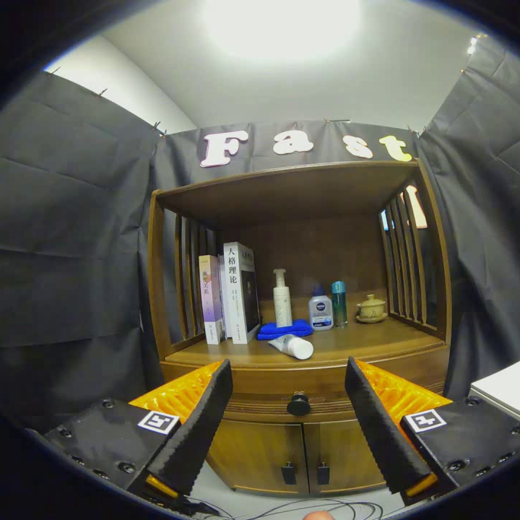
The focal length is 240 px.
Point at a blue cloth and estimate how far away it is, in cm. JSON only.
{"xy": [301, 329], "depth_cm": 55.1}
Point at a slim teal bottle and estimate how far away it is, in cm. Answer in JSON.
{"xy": [339, 305], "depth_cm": 60.0}
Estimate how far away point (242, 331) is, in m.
0.52
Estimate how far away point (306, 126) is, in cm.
134.7
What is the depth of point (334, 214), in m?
0.68
